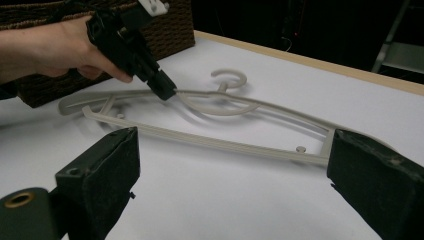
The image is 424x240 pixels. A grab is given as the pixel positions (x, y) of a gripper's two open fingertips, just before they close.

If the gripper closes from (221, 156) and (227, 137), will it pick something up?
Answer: Yes

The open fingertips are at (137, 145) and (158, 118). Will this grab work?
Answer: No

